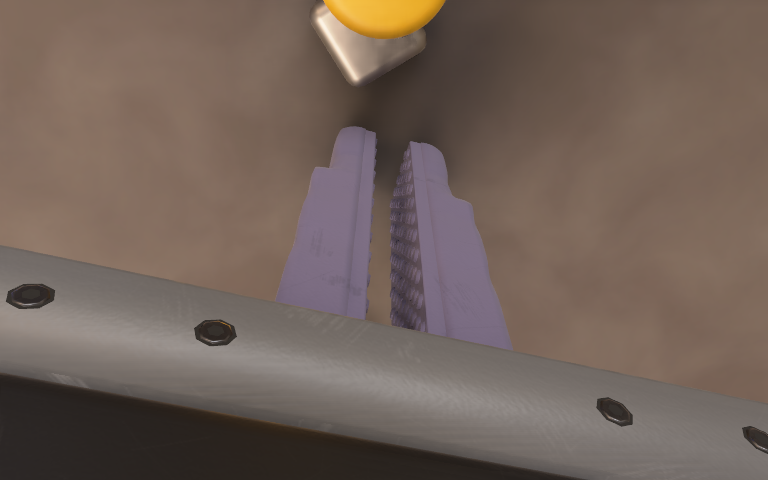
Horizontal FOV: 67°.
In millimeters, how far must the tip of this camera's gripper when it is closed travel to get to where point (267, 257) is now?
54

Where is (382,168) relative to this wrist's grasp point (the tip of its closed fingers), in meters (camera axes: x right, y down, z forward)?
(0.000, -0.001, 0.004)

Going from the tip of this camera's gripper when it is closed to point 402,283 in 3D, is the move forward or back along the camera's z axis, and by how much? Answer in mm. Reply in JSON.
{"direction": "back", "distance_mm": 54}

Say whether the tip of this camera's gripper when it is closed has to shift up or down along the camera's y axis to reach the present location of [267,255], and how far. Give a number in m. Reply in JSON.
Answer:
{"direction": "down", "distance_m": 0.027}

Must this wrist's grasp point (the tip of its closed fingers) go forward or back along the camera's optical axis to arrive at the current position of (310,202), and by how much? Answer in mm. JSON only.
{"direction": "back", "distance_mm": 59}

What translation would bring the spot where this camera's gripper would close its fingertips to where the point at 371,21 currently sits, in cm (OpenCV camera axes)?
(-0.3, -2.8, -5.0)

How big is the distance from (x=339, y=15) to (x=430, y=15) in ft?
0.069

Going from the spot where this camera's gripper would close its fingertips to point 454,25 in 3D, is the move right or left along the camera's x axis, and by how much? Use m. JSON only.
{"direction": "right", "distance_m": 0.020}

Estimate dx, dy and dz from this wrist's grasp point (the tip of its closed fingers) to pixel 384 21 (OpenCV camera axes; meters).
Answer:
(0.000, -0.028, -0.050)

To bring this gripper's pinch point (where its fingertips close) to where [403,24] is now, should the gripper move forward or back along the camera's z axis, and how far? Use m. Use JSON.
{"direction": "back", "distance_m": 0.050}

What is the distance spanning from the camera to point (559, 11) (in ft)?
0.540

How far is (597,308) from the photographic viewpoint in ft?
0.710

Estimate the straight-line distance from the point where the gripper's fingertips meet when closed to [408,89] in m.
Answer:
0.026

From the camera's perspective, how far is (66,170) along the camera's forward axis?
190mm

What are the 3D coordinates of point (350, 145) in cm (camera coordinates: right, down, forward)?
(-0.9, -2.6, 16.1)

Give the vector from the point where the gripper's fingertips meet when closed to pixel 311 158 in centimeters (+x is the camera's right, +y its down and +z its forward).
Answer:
(-2.3, -0.4, 0.3)

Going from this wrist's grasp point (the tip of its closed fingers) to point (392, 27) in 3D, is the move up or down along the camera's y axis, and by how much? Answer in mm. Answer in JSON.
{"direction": "up", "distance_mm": 27}

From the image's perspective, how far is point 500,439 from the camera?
65mm
